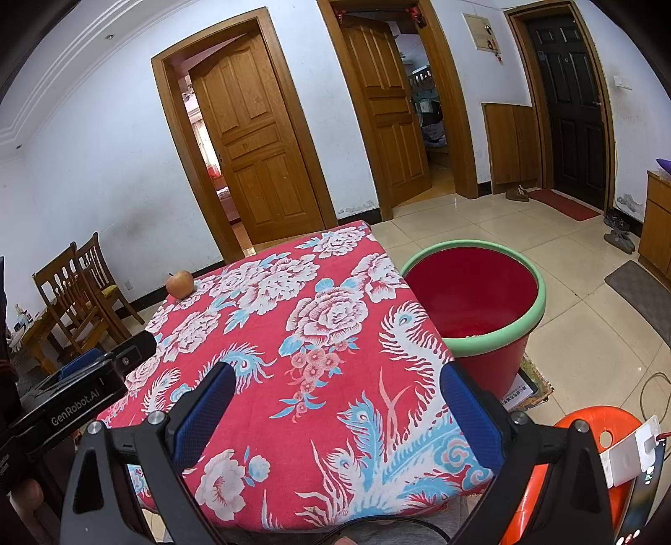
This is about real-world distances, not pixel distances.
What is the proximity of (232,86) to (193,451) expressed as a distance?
7.949ft

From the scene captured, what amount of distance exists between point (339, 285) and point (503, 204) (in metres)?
2.11

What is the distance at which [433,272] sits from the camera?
447mm

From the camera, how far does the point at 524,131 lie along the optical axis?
5.250 feet

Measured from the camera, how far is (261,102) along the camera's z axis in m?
1.59

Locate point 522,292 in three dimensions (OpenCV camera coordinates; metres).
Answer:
(0.305, 0.002, 0.343)

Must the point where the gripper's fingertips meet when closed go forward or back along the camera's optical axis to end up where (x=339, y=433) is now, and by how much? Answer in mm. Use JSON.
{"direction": "forward", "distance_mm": 69}

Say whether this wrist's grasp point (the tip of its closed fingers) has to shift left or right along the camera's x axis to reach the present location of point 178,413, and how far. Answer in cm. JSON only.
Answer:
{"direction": "left", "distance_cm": 5.6}

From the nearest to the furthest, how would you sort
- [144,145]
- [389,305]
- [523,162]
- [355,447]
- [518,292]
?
[355,447], [389,305], [518,292], [144,145], [523,162]

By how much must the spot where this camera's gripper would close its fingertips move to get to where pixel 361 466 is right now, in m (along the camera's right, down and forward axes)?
(0.018, 0.101, 0.038)

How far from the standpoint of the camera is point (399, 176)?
7.188ft

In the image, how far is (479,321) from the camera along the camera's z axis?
1.592 ft

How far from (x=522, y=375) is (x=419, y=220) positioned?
65.49 inches

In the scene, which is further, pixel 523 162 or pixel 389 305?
pixel 523 162

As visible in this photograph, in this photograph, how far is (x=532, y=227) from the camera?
1.37m

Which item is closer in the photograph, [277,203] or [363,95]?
[363,95]

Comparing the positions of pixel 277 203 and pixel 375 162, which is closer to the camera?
pixel 375 162

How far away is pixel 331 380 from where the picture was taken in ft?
0.82

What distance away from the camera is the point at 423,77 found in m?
2.95

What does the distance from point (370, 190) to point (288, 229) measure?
828 millimetres

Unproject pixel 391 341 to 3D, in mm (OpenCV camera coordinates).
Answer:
(60, 54, 271)

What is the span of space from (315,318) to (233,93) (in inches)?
88.34

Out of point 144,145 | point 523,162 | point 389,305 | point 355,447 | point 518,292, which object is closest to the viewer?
point 355,447

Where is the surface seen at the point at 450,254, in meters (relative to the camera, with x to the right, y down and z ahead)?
(0.208, -0.067, 0.435)

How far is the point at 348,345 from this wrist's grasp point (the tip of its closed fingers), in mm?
157

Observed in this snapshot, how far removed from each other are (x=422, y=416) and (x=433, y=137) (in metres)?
4.25

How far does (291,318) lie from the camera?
0.36 metres
